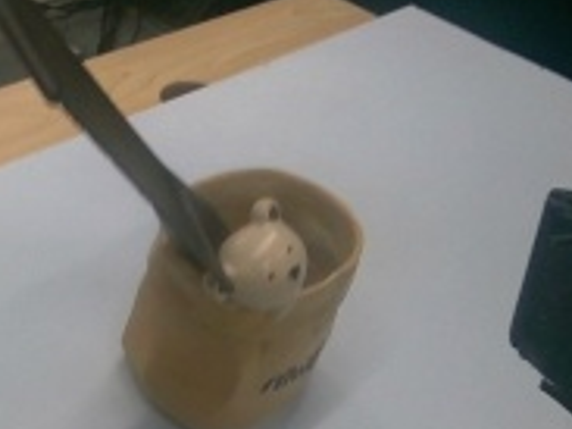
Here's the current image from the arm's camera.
Prompt: Please estimate how far the spot at (470, 211) lies from the cup near (245, 320).
Response: That's roughly 24.2 centimetres.

Prompt: Report the depth value at the spot at (248, 76).
Response: I'd estimate 49.6 centimetres.

Prompt: Checking: how far is the spot at (248, 76) from the spot at (45, 214)?
Response: I'd say 20.7 centimetres.

Prompt: Judging by depth only, is the spot at (45, 214) nearer to the viewer than the cup near (245, 320)? Write 1 for yes and 0 for no.
Response: 0

Prompt: Compute the depth of the spot at (251, 383) in camera coordinates.
Response: Depth: 24.6 centimetres.

